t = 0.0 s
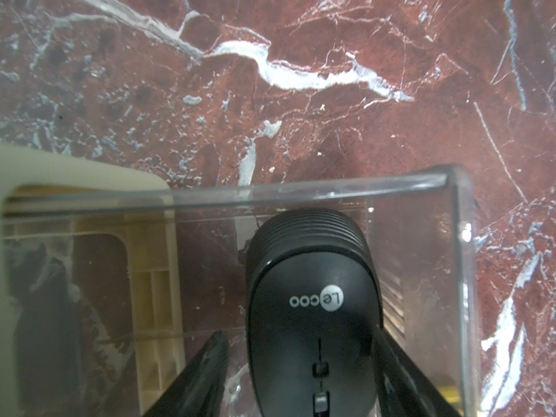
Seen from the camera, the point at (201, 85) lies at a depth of 136 mm.
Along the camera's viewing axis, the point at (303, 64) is 130 mm out.
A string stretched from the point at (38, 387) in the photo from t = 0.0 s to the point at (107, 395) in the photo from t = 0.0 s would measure 41 mm.
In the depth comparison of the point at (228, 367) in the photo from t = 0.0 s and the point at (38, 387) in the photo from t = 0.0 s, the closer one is the point at (228, 367) in the photo from t = 0.0 s.
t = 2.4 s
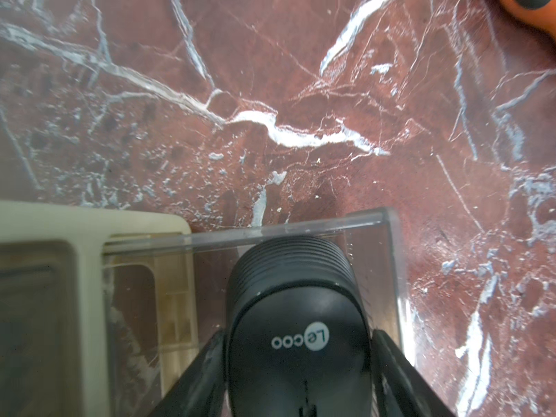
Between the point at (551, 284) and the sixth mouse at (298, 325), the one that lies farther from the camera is the point at (551, 284).
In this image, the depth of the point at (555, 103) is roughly 152 mm.
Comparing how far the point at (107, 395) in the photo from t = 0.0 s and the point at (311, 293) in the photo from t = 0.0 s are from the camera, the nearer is the point at (311, 293) in the photo from t = 0.0 s.
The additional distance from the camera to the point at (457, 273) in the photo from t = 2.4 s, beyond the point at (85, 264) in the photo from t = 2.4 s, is 68 mm.
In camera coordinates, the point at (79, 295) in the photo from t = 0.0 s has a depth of 146 mm.
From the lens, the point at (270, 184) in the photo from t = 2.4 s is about 167 mm away.
